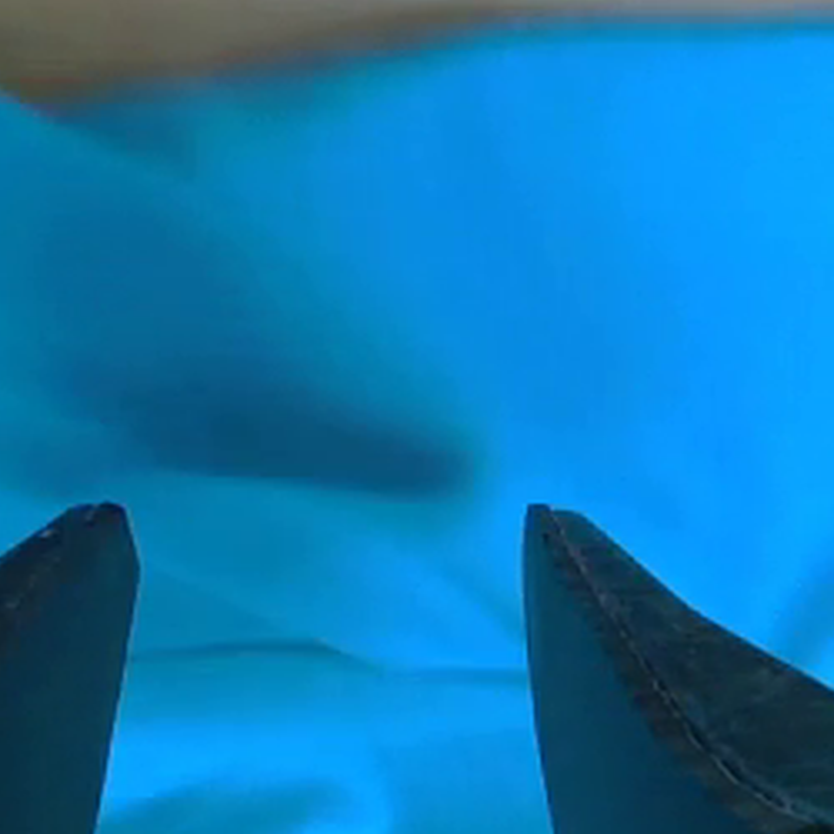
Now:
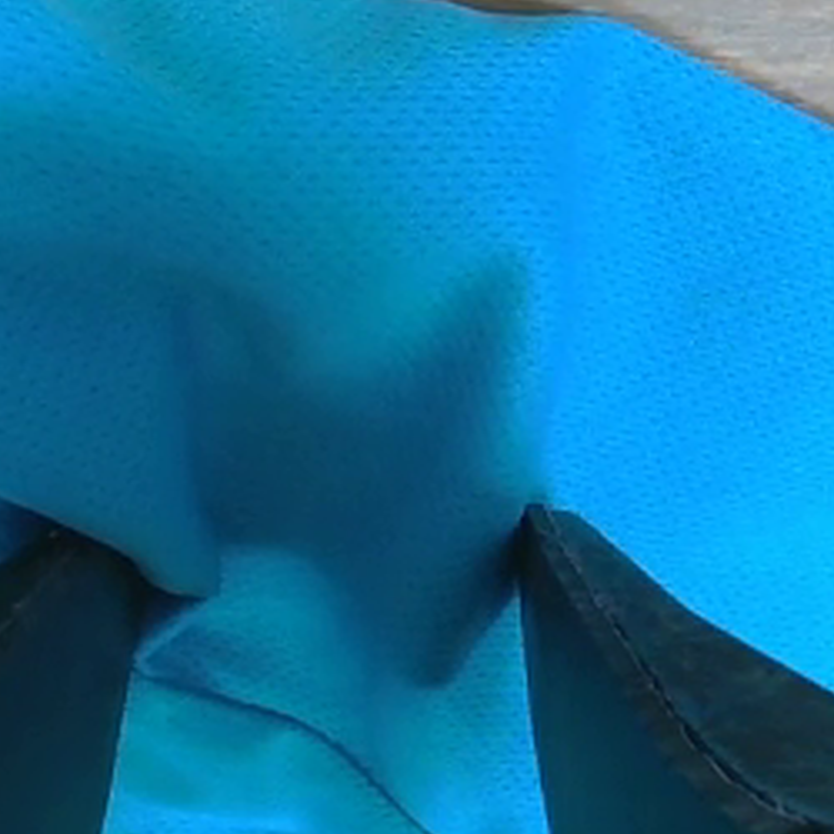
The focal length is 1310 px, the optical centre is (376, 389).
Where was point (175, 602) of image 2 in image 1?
moved
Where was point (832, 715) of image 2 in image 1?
on the gripper
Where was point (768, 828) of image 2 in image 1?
on the gripper
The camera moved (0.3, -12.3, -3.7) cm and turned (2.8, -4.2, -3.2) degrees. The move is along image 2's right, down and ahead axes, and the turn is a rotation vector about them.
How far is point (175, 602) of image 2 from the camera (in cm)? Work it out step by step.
In image 1: it moved, so can't triangulate
Estimated depth ≈ 14.6 cm
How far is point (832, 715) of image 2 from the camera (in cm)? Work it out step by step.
In image 1: it moves with the camera, so can't triangulate
Estimated depth ≈ 8.6 cm
